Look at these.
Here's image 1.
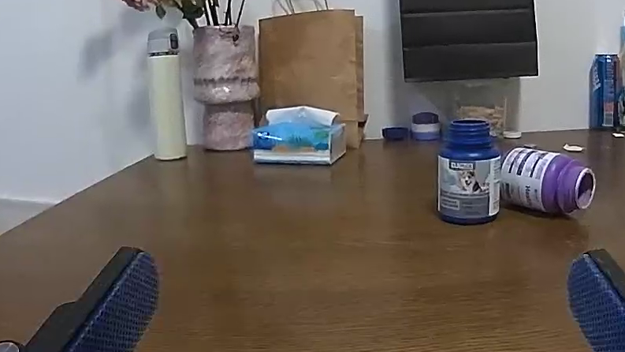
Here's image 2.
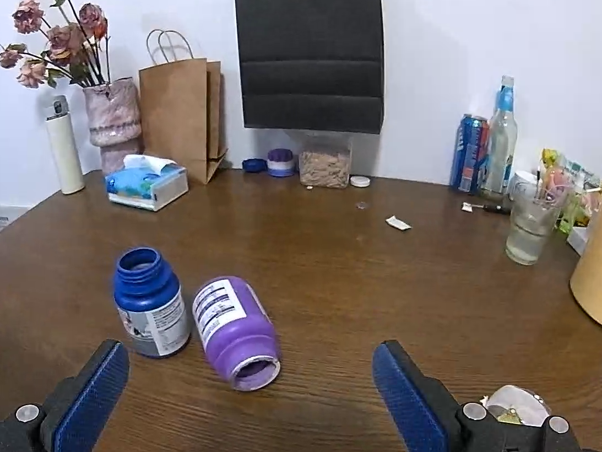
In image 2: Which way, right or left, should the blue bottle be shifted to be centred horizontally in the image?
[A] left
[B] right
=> [B]
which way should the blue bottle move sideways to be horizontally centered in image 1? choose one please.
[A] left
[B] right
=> [A]
